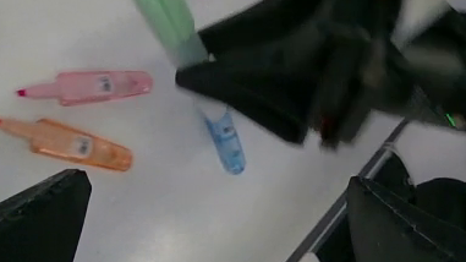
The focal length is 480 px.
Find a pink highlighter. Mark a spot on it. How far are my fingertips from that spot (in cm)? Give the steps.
Where the fingertips would meet: pixel (214, 184), depth ≈ 14.9 cm
Pink highlighter: pixel (77, 88), depth ≈ 38.7 cm
Ahead = object depth - fingertip depth = 38.7 - 14.9 = 23.8 cm
Right of the fingertips ≈ -12.0 cm
Down from the fingertips ≈ -5.0 cm
Total distance = sqrt(ahead^2 + right^2 + down^2) = sqrt(23.8^2 + (-12.0)^2 + (-5.0)^2) = 27.1 cm
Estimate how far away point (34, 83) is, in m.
0.378
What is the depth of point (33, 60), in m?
0.380
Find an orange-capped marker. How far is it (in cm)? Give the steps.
Position in the image: (55, 138)
Opposite edges: (58, 157), (66, 125)
Size in the image = sqrt((66 - 58)^2 + (157 - 125)^2) = 33 px
Actual size ≈ 2.6 cm
Distance from the camera = focal length * actual size / size in the image = 480 * 2.6 / 33 = 37.8 cm
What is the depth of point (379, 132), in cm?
64.2
